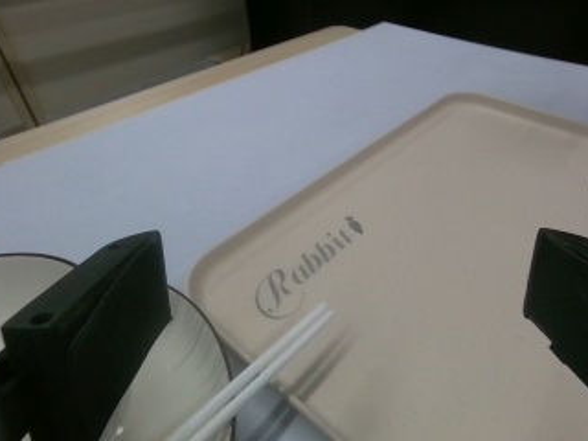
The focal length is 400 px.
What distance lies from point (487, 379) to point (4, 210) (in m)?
0.351

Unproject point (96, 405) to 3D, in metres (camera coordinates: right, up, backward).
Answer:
(-0.033, -0.031, -0.066)

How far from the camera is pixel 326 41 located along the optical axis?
0.665 metres

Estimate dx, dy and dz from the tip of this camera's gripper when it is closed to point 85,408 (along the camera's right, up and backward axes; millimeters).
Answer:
(-47, -23, 49)

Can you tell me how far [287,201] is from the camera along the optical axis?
0.291m

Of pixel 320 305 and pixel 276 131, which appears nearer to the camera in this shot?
pixel 320 305

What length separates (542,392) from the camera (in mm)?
190

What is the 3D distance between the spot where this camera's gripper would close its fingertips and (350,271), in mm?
144

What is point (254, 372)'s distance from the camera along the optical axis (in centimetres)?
18.3

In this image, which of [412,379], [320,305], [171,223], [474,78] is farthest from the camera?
[474,78]

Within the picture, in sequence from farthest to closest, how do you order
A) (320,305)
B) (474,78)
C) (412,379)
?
(474,78), (320,305), (412,379)

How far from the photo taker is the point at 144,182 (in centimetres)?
33.5

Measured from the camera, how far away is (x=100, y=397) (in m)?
0.068

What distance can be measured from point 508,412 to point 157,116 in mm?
396

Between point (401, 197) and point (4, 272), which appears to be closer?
point (4, 272)

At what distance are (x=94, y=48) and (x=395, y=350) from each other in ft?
5.102

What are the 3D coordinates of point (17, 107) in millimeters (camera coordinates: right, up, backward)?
(-888, 364, -1295)

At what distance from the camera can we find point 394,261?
25.7cm

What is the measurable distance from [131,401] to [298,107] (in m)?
0.331

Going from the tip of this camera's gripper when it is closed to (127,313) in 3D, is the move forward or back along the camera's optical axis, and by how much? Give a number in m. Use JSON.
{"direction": "back", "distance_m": 0.036}

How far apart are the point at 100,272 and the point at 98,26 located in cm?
160.0

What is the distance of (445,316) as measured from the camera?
0.736ft

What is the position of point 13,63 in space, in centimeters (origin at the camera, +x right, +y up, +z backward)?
(-86.0, 48.3, -123.7)

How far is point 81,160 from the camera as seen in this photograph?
360mm

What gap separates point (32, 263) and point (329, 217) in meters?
0.184

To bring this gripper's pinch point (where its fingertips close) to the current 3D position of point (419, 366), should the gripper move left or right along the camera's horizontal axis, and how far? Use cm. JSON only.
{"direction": "right", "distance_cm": 5.1}

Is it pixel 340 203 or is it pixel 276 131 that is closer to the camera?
pixel 340 203
